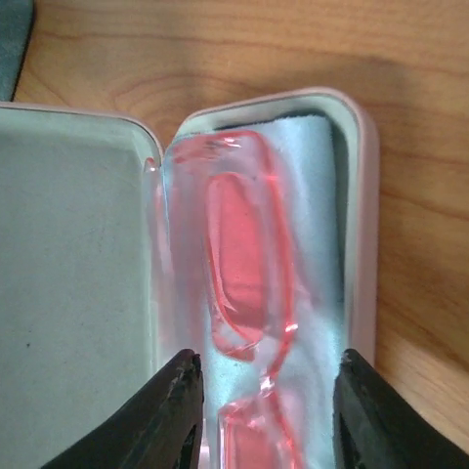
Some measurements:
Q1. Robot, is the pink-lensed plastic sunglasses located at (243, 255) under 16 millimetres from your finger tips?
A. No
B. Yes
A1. A. No

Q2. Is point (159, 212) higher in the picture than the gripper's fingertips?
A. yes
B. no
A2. A. yes

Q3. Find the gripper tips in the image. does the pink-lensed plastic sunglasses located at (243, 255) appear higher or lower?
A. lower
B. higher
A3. B. higher

